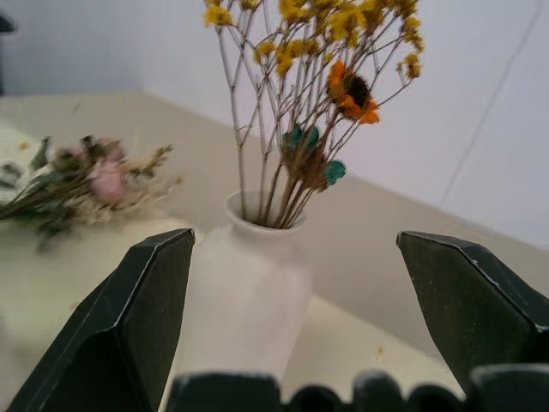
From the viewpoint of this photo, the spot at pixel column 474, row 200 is 60.9 cm away.
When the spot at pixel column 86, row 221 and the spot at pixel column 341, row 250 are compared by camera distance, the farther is the spot at pixel column 341, row 250.
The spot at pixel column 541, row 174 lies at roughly 55.1 cm from the camera.
